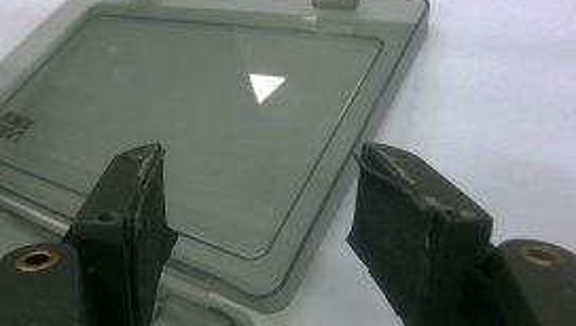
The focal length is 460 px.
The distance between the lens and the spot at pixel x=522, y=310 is 0.065 metres.
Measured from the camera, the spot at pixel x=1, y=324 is 0.055 metres away.
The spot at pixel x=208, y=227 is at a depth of 0.171 metres.
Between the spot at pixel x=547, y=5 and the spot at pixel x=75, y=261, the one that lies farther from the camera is the spot at pixel x=547, y=5.
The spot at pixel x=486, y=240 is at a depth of 0.077 metres.
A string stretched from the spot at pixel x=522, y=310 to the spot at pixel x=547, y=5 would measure 0.158 metres.
